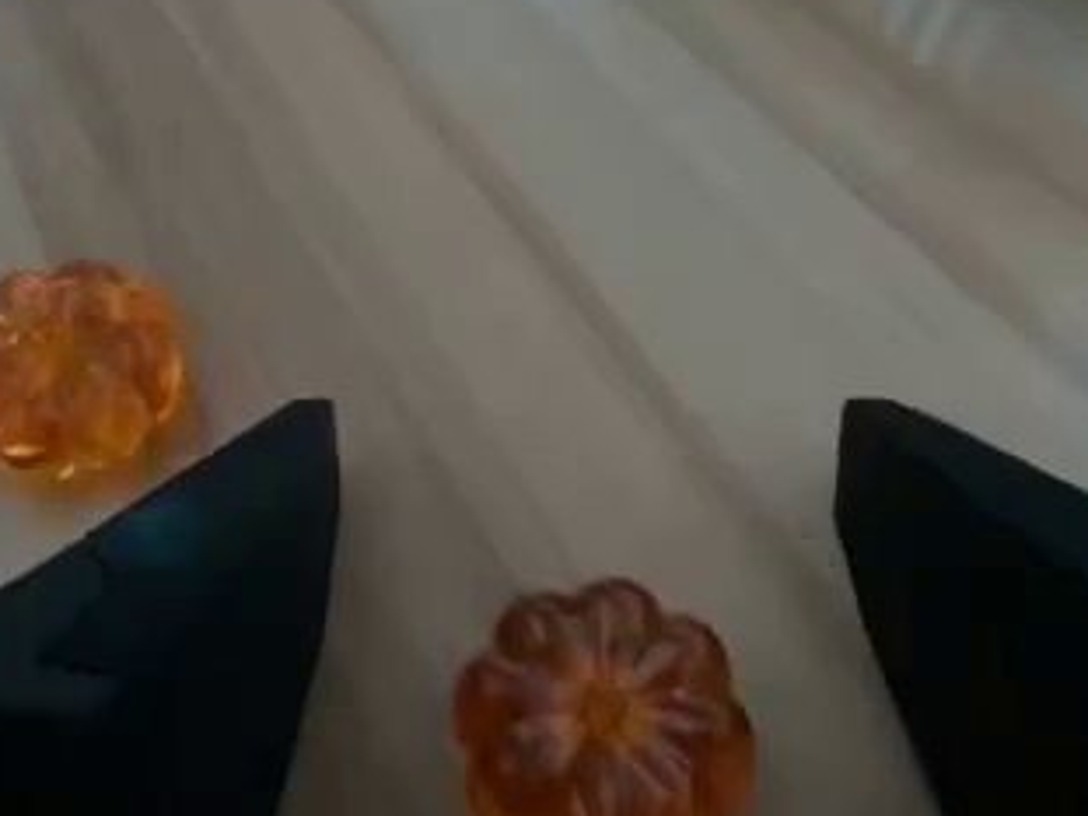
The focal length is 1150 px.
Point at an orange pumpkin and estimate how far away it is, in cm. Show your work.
Position in the image: (599, 733)
Edges: (453, 726), (750, 726)
Size in the image = 750 - 453 = 297 px
Physical size: about 2.3 cm
Distance = focal length * physical size / size in the image = 1150 * 2.3 / 297 = 8.9 cm
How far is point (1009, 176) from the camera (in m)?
0.138
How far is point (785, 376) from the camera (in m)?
0.120
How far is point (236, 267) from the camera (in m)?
0.133
